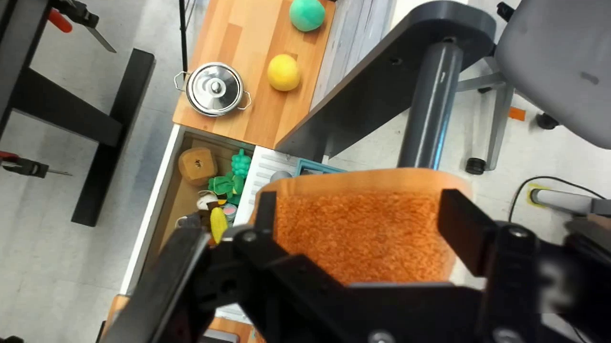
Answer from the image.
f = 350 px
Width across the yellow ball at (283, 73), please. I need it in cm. 5.9
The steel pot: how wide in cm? 10.1
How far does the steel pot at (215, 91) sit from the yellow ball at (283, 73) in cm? 12.5
